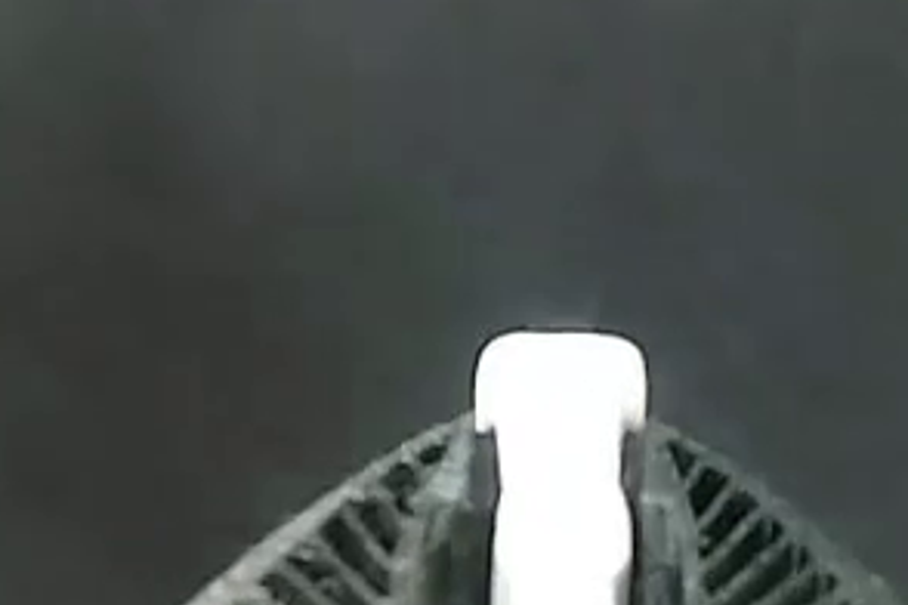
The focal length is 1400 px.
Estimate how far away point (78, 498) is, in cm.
24.4
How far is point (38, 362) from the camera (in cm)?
24.6
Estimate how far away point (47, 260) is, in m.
0.247
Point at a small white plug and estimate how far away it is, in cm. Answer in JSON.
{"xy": [560, 557], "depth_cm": 11.9}
